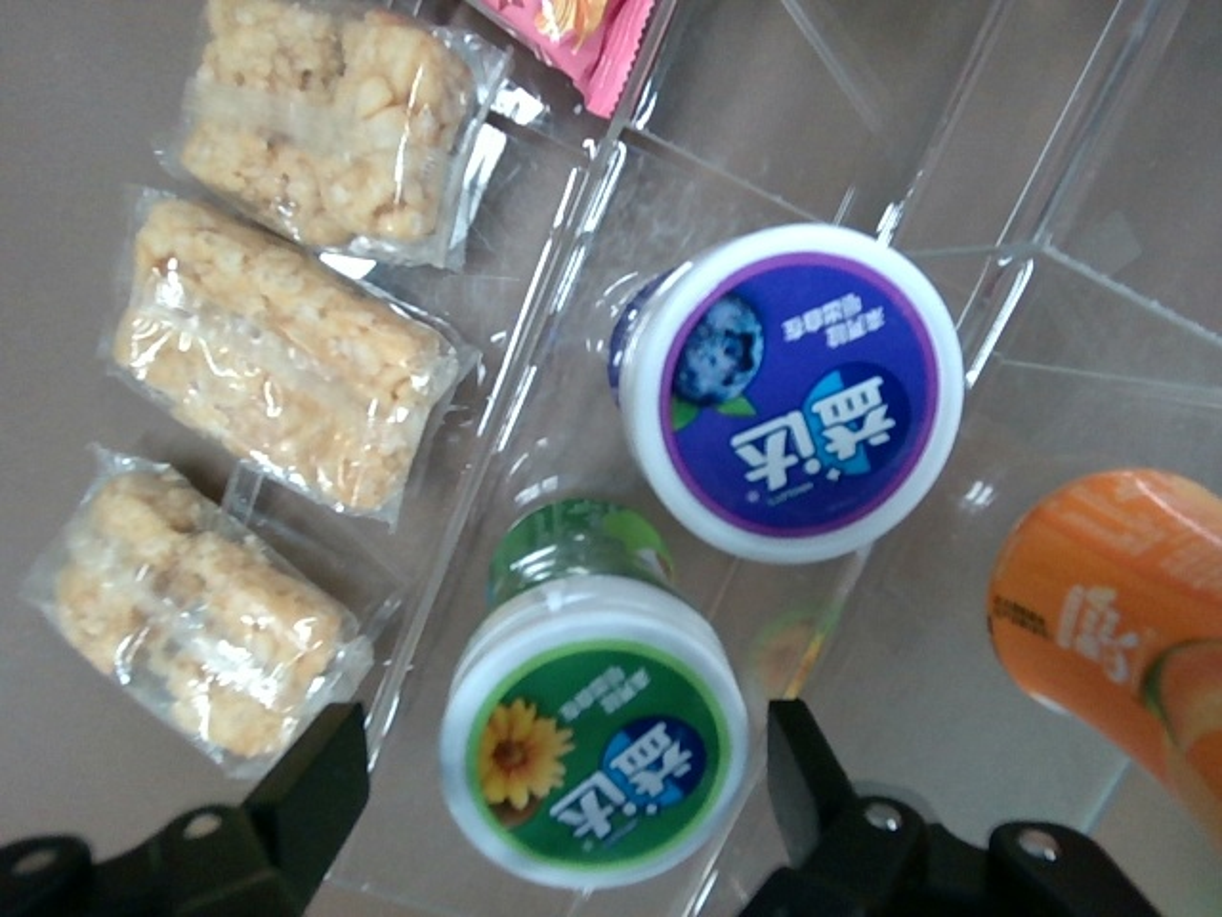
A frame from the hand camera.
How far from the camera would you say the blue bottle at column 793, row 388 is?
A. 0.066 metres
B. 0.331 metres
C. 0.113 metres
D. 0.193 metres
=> C
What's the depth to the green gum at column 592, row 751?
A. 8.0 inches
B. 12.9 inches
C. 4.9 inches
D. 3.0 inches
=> C
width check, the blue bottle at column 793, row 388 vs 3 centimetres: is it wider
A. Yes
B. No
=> A
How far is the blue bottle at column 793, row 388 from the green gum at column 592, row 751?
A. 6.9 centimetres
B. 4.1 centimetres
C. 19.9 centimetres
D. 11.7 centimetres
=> A
